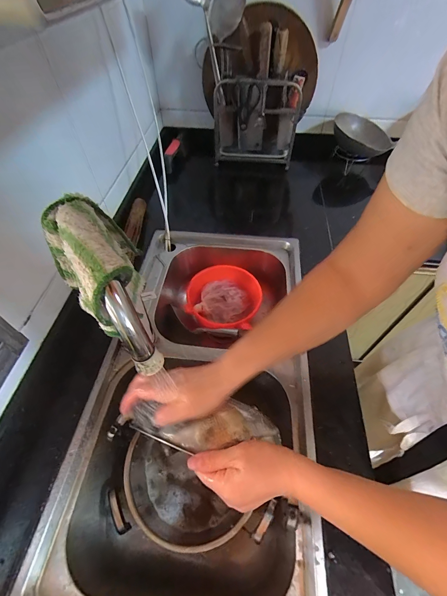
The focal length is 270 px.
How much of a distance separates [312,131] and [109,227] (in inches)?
37.71

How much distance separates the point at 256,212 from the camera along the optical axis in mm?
1109

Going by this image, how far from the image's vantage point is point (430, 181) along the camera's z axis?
23.8 centimetres

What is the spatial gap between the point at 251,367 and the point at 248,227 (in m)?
0.888

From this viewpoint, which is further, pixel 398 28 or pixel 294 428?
pixel 398 28

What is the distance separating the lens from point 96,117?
0.689 meters

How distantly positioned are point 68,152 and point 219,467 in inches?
33.37

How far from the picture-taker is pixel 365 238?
318 millimetres

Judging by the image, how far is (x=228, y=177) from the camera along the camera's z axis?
1.006 meters

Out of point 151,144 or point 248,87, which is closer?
point 248,87

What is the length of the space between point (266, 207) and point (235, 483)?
98.3 cm

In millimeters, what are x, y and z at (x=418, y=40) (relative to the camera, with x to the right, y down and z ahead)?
(616, -814, 864)

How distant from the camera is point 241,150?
0.924 meters

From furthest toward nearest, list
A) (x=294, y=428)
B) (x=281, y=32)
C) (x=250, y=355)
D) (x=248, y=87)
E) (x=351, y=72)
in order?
(x=351, y=72) > (x=248, y=87) > (x=281, y=32) > (x=294, y=428) > (x=250, y=355)

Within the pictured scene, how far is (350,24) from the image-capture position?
0.797 m

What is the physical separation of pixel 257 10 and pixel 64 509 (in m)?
1.152

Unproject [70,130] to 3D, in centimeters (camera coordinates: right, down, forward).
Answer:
(-37.4, -41.1, 66.9)

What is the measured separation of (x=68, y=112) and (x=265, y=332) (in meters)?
0.649

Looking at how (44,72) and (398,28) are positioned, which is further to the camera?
(398,28)

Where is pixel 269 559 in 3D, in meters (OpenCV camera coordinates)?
(0.077, 0.436, 0.456)

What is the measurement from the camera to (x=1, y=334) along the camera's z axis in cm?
41.4

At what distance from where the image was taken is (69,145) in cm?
72.1

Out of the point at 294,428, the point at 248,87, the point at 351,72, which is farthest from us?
the point at 351,72
